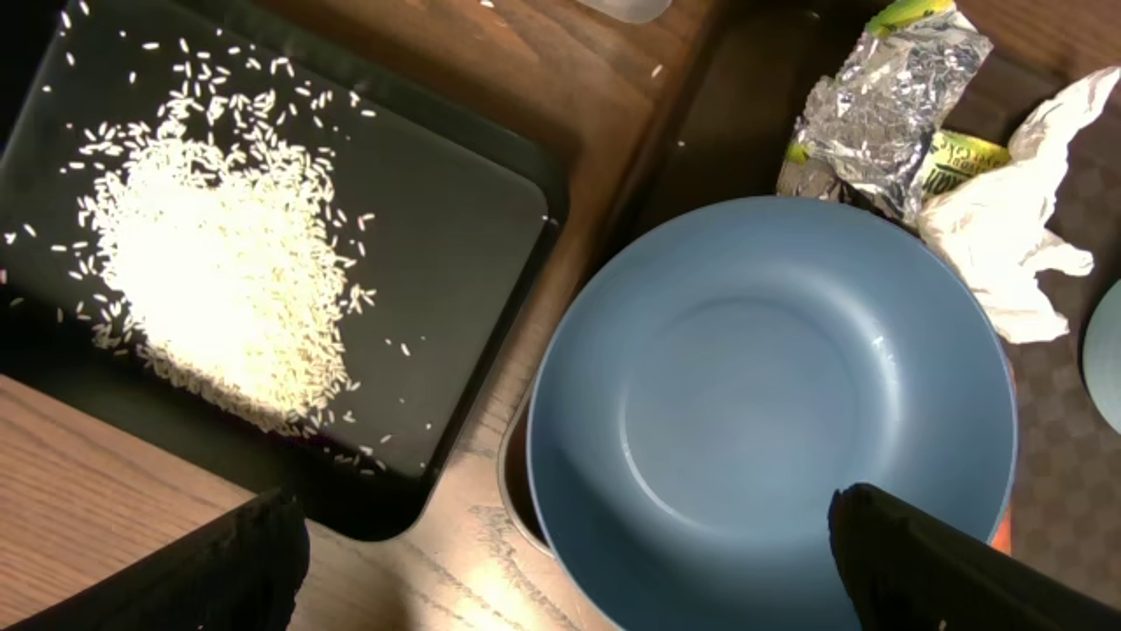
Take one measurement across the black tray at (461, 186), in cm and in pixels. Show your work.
True size ≈ 20.7 cm
Edges: (140, 436), (331, 45)
Size in the image = √((331 − 140)² + (436 − 45)²) = 435 px
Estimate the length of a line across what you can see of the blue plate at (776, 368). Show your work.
True size ≈ 19.7 cm
Edges: (531, 414), (1015, 414)
Size in the image = 1015 − 531 = 484 px
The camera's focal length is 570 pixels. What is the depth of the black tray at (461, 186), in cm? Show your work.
Distance = focal length × true size ÷ size in the image = 570 × 20.7 ÷ 435 = 27.1 cm
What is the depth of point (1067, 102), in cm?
24.7
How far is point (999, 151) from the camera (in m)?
0.26
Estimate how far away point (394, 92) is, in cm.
26.8
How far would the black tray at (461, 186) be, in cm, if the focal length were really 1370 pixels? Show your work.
Distance = focal length × true size ÷ size in the image = 1370 × 20.7 ÷ 435 = 65.2 cm
